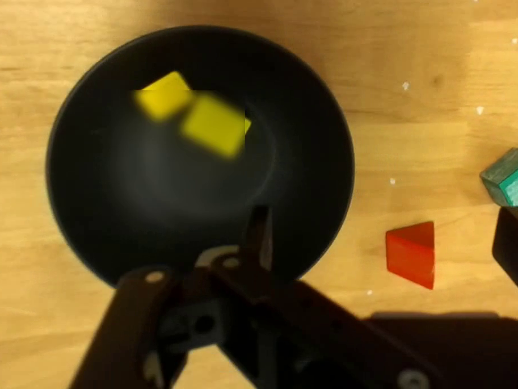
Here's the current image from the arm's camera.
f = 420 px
Determine the physical width of the small yellow block at (163, 97). (Unit: centimetres) Digits only. -> 2
How far does the red block at (410, 240) lie from the point of view of this shot, in centimetres? Digits only. -> 35
The red block at (410, 240) to the black bowl at (153, 200), how far, in centimetres? Digits only. -> 21
From end to end, how long is the small yellow block at (163, 97), in centimetres? Digits only. -> 3
